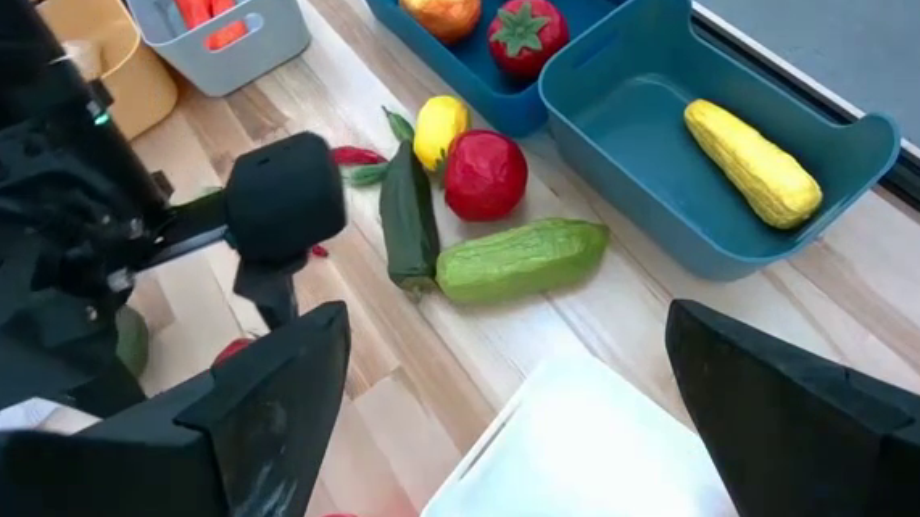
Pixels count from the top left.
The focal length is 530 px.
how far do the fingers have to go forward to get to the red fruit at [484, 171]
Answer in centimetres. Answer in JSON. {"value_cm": 27.1}
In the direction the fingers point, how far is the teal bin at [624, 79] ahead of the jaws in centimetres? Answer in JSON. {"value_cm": 36.9}
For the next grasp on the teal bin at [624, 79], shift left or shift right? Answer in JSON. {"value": "right"}
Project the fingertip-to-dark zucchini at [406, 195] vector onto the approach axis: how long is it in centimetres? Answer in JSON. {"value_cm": 30.2}
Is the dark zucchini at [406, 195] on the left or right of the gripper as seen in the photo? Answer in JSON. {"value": "left"}
